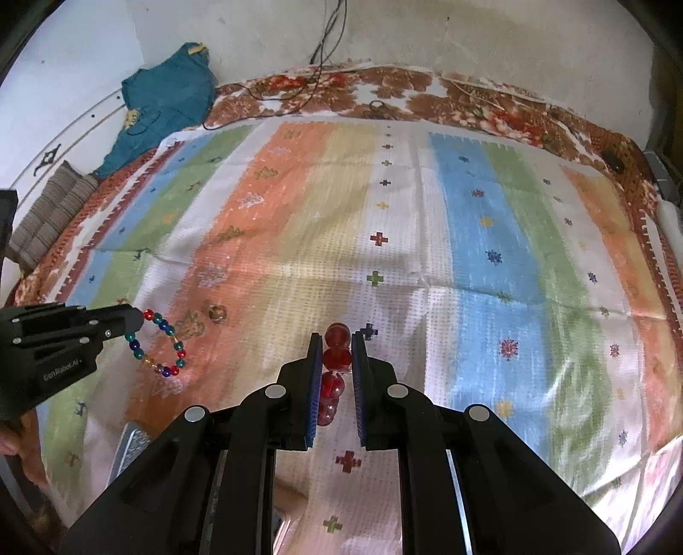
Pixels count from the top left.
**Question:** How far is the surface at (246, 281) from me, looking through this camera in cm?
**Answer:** 27.7 cm.

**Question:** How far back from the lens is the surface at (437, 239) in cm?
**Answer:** 28.8 cm.

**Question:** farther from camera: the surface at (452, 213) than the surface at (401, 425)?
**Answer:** Yes.

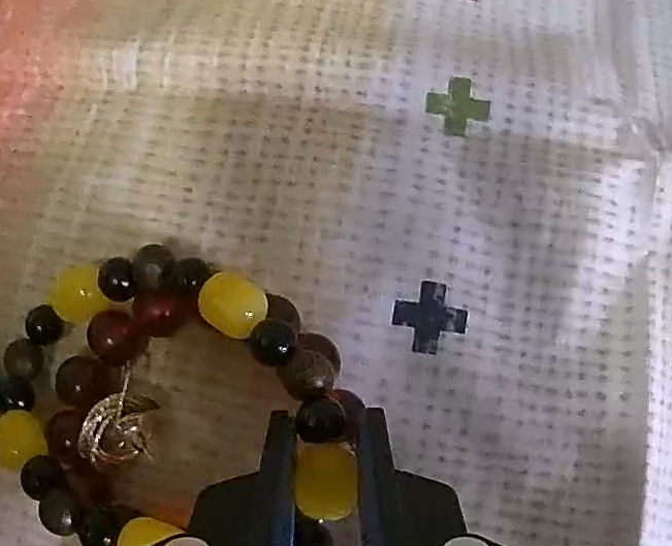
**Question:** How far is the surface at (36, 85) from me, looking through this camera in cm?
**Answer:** 17.2 cm.

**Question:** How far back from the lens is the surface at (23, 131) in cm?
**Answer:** 16.5 cm.

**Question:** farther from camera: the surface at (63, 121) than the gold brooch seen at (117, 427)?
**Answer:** Yes.

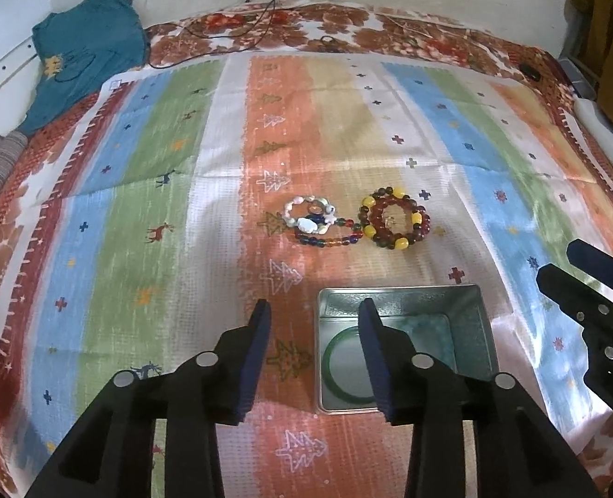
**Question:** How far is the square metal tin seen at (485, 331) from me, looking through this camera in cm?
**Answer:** 19.1 cm.

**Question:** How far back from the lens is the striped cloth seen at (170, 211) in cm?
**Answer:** 31.5 cm.

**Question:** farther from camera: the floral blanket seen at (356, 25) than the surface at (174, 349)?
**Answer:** Yes.

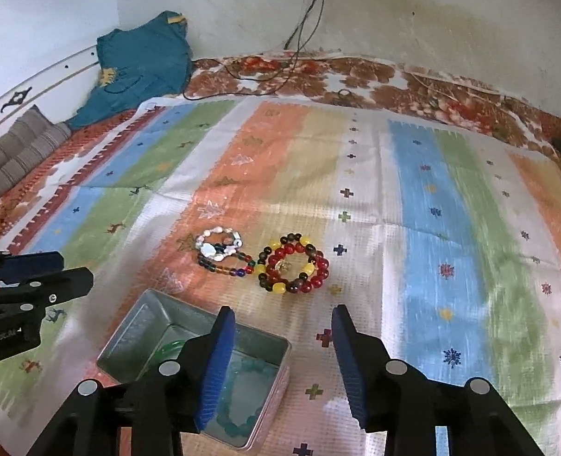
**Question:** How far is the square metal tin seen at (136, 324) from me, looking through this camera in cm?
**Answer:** 22.1 cm.

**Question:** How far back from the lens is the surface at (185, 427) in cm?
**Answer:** 5.9 cm.

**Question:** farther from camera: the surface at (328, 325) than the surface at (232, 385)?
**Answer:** Yes.

